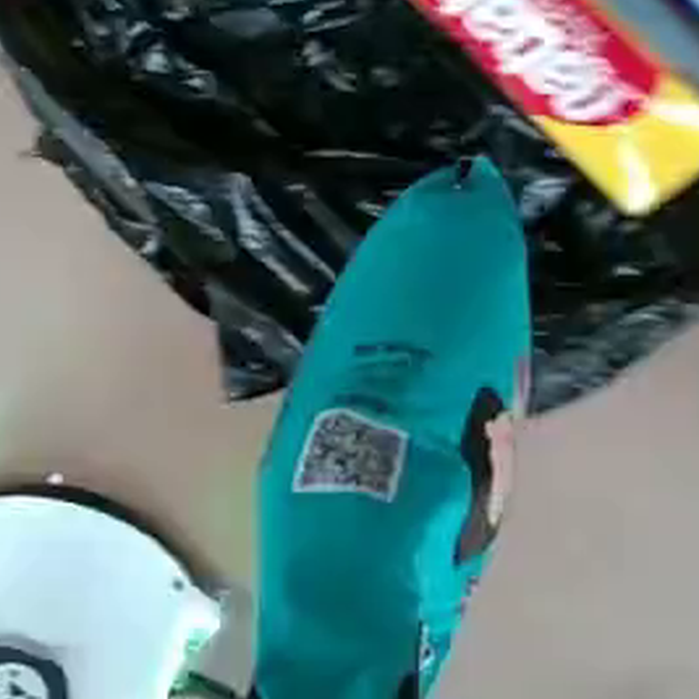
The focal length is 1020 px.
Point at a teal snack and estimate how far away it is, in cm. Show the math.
Location: (388, 462)
Endpoints: (261, 508), (477, 580)
Apparent size = sqrt((477 - 261)^2 + (580 - 508)^2) = 228 px
Real size ≈ 3.1 cm
Distance from the camera = focal length * real size / apparent size = 1020 * 3.1 / 228 = 13.9 cm
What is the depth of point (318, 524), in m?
0.126
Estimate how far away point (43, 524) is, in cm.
55.2
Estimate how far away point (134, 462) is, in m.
0.543
